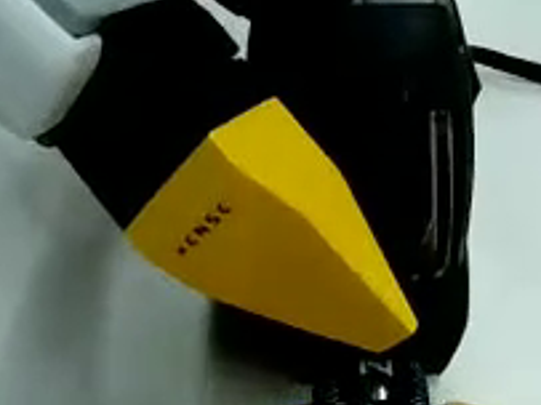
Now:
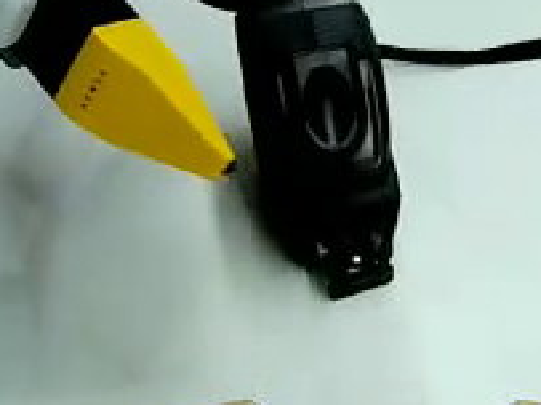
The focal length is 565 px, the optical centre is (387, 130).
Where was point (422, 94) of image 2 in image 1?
[539, 121]
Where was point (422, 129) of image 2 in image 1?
[527, 181]
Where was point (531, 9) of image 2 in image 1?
out of view
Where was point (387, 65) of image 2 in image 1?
[498, 80]
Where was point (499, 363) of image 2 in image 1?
out of view
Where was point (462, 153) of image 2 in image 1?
out of view
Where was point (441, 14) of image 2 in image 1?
out of view
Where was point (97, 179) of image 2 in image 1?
hidden
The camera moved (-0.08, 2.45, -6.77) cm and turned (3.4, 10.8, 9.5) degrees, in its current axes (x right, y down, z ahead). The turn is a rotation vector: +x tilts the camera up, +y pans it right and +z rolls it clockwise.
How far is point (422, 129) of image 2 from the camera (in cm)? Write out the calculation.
In image 1: (527, 181)
Lens distortion: small
Without the rotation = (527, 181) rotated by (-3.4, -10.8, -9.5) degrees = (428, 198)
Shift in y = 198 − 129 = 69 px
Pixels from centre = 198 − 130 = 68 px
Depth = (focal length × move down − pixels from centre × move ahead) / shift = (565 × 2.45 − 68 × (-6.77)) / 69 = (1384.25 − (-460.36)) / 69 = 1844.61 / 69 = 26.7 cm
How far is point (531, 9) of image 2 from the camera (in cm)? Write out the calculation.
In image 1: out of view, so can't triangulate
Estimated depth ≈ 36.1 cm
